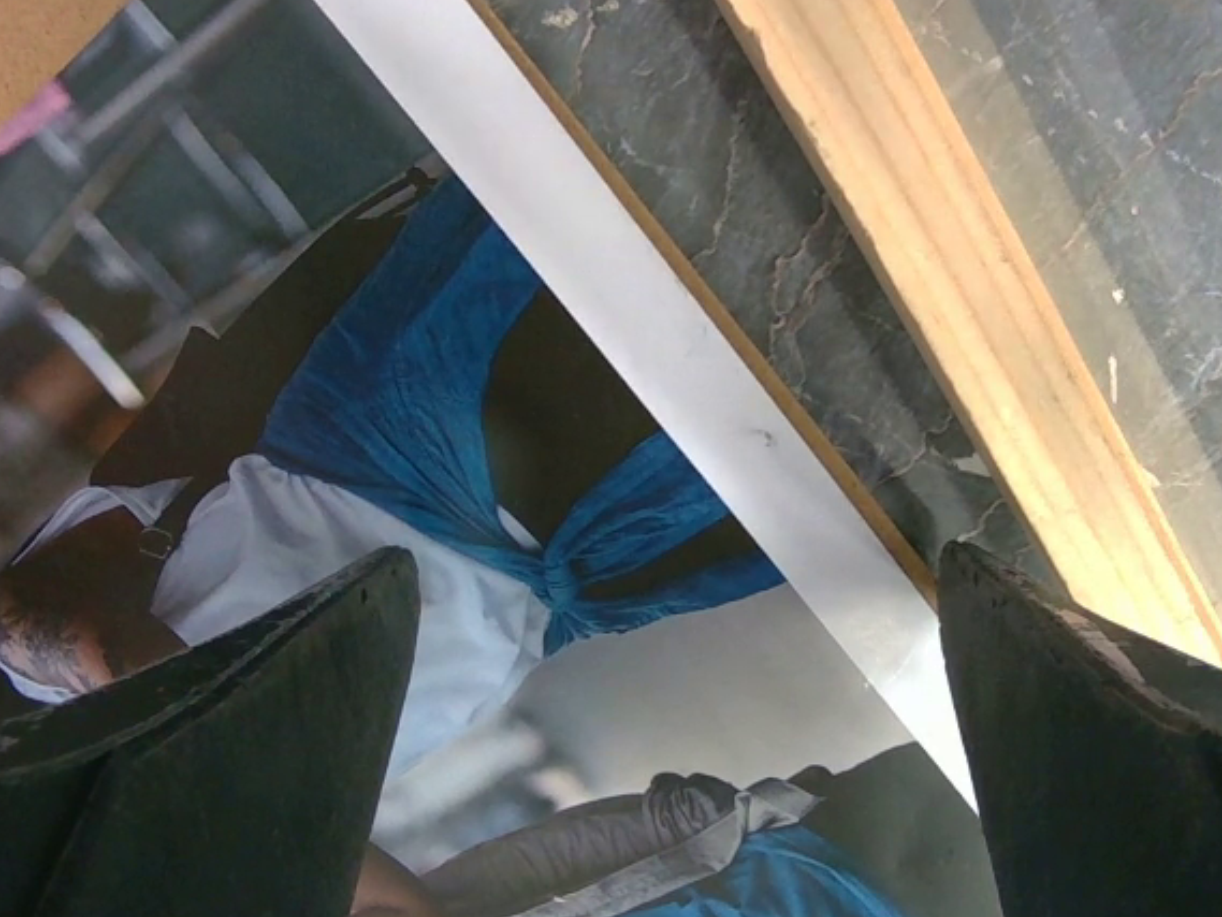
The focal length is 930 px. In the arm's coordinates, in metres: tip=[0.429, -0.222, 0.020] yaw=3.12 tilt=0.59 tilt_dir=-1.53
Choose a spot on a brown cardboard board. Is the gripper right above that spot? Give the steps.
Brown cardboard board: pixel (3, 5)
Where the gripper would land: (672, 561)
Gap right in the image ≈ -0.093 m
Gap up in the image ≈ 0.084 m
Image right, in the arm's axes = (cos(yaw), sin(yaw)) = (cos(3.12), sin(3.12)) = (-1.000, 0.022)
Image up, in the arm's axes = (-sin(yaw), cos(yaw)) = (-0.022, -1.000)
Move = gap right × image right + gap up × image up = -0.093 × (-1.000, 0.022) + 0.084 × (-0.022, -1.000) = (0.091, -0.086) m
Goal = tip + move = (0.429, -0.222) + (0.091, -0.086) = (0.520, -0.308) m
Distance to move = √(0.091² + (-0.086)²) = 0.125 m
Lined up (within 0.02 m)? 0.125 ≥ 0.02, so no
